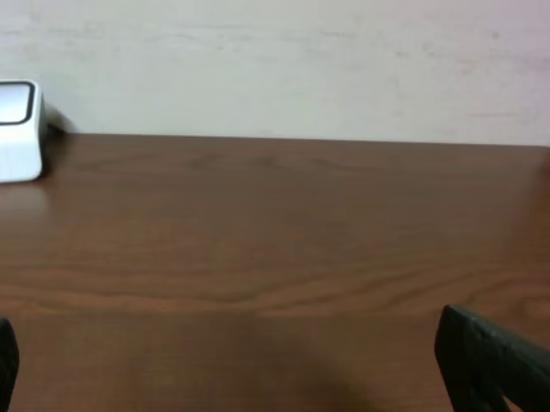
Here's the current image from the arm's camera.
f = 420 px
the white barcode scanner at pixel column 0, row 129 distance (gripper tips):
0.444 metres
